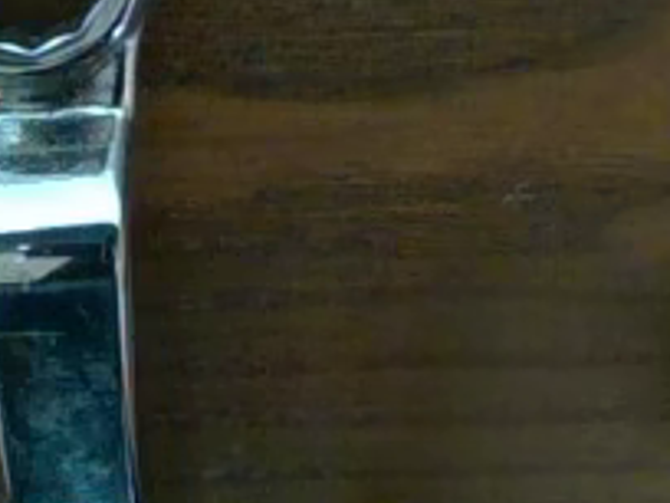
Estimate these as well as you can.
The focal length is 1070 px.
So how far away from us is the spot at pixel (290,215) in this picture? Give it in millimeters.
It's roughly 88mm from the lens.
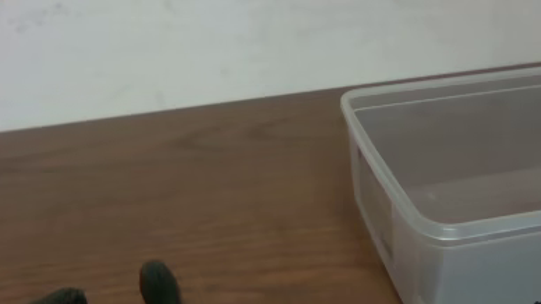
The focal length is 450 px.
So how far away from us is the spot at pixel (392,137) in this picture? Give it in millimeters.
It's roughly 373mm from the lens.
